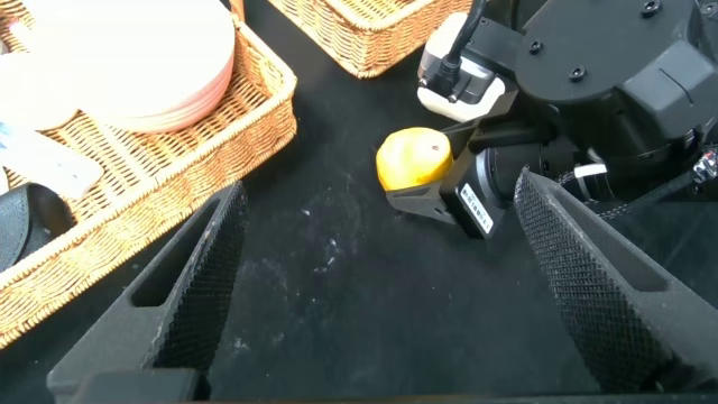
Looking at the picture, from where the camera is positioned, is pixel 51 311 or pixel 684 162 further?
pixel 51 311

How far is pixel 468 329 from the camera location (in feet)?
0.956

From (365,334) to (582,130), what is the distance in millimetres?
204

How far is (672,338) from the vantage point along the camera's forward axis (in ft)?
0.214

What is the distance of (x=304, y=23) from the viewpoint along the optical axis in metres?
0.409

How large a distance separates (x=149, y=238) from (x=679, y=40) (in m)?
0.344

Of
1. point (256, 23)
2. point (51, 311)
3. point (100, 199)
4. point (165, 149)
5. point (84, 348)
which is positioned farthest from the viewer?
point (256, 23)

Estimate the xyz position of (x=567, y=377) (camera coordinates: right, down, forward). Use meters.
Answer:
(0.169, 0.139, 0.282)

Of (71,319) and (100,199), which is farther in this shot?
(100,199)

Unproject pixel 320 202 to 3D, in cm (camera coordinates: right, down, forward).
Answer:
(-2.9, 0.2, 33.0)

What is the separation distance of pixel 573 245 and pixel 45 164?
1.244 ft

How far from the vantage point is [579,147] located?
0.189 meters

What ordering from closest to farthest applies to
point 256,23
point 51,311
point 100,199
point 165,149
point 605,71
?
1. point 605,71
2. point 51,311
3. point 100,199
4. point 165,149
5. point 256,23

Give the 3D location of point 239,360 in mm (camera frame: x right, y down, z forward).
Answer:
(-83, 119, 268)

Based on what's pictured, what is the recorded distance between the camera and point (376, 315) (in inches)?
11.43

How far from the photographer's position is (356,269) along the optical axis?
12.03 inches

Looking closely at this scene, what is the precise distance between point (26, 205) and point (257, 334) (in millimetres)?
194

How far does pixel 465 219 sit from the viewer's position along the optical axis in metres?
0.249

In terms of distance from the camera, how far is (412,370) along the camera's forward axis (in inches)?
10.82

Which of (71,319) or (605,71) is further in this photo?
(71,319)

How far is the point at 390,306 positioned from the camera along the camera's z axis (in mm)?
295

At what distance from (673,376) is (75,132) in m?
0.418

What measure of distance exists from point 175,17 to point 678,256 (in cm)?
50.4
